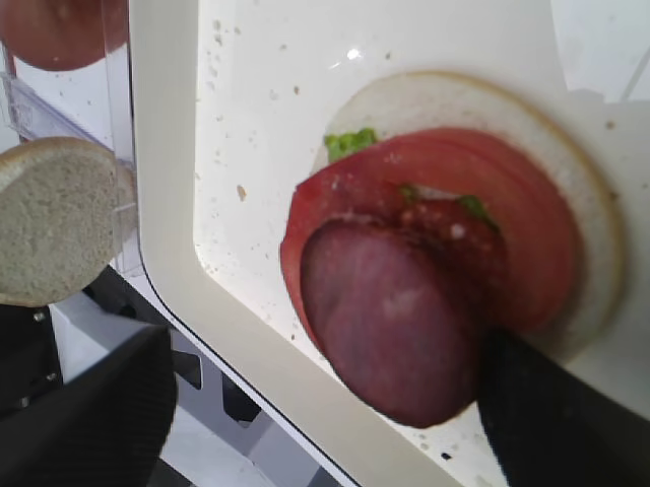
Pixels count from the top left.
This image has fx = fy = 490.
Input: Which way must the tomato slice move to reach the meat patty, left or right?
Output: left
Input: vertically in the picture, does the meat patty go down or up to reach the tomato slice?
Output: up
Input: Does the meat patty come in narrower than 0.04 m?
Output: no
